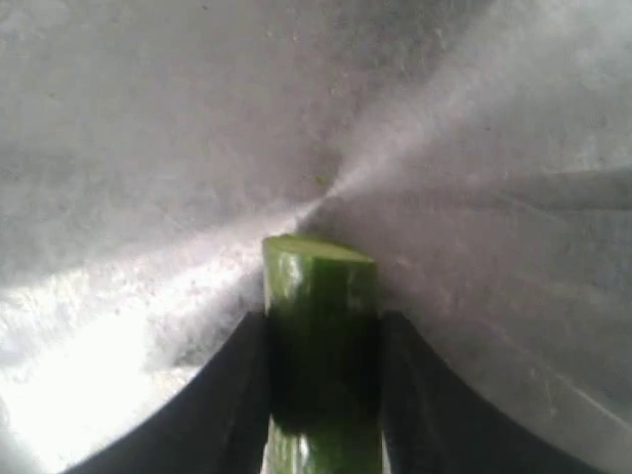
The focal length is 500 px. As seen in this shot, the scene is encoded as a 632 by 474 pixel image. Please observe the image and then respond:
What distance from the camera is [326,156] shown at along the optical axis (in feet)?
0.462

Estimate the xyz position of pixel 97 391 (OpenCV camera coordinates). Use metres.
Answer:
(-0.060, 0.042, 0.142)

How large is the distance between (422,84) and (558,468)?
10.5 centimetres

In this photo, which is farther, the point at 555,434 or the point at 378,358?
the point at 555,434

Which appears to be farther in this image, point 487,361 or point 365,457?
point 487,361

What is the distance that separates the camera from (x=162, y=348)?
0.466 ft

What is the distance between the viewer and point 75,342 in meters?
0.142

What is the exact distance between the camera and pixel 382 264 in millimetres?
142

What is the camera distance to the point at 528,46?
5.50 inches

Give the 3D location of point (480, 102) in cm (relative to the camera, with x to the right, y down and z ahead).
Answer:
(4.6, -3.8, 14.0)

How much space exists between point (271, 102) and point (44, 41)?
0.065 meters

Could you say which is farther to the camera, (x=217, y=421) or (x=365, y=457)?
(x=365, y=457)

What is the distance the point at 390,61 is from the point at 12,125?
10.7 centimetres

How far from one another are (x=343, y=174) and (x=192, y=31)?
0.058 metres

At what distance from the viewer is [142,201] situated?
14.1cm

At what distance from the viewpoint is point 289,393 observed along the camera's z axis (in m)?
0.115

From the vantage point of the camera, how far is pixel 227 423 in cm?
7.4
